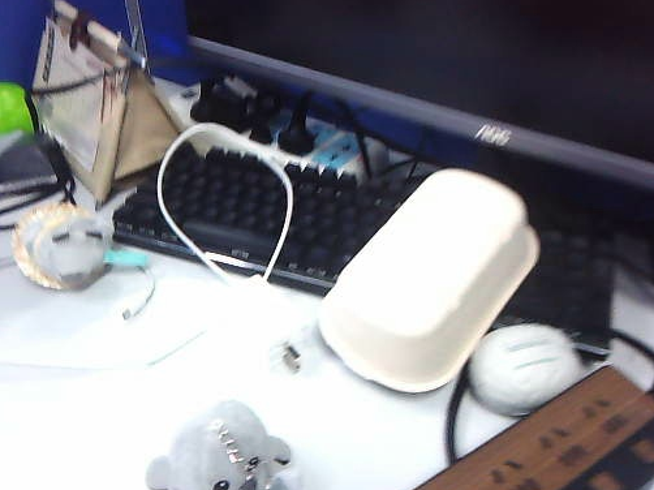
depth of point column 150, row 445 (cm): 39
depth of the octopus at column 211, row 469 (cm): 32
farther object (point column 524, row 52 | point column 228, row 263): point column 228, row 263
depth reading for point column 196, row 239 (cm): 52
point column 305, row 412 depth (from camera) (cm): 41
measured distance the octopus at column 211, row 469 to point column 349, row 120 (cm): 43
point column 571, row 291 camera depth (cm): 45
